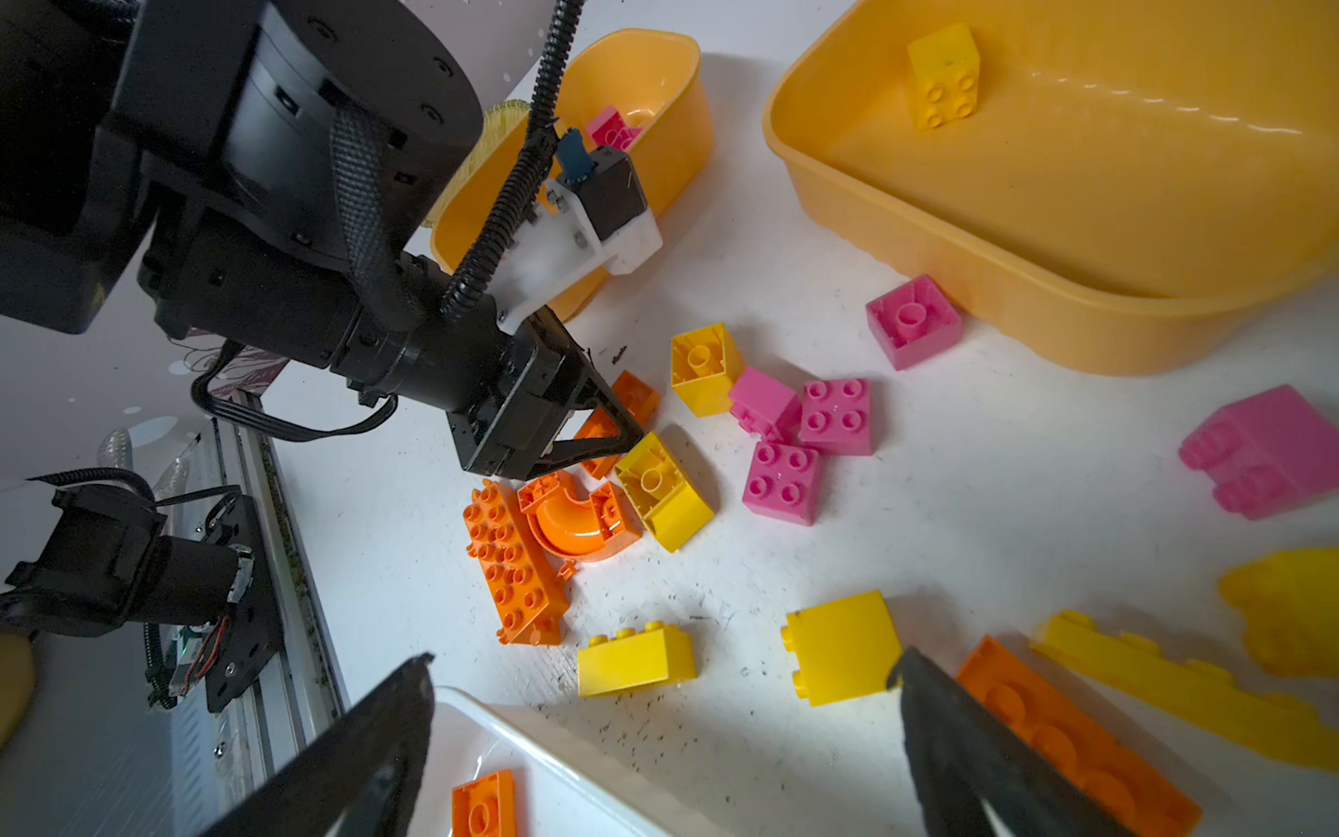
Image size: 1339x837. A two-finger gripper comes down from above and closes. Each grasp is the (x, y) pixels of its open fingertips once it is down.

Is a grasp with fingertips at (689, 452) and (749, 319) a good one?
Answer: Yes

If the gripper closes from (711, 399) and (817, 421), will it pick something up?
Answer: No

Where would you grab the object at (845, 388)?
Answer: [[720, 451], [802, 367]]

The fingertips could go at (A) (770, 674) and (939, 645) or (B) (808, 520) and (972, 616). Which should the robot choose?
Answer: A

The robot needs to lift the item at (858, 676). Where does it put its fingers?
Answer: [[825, 583], [873, 730]]

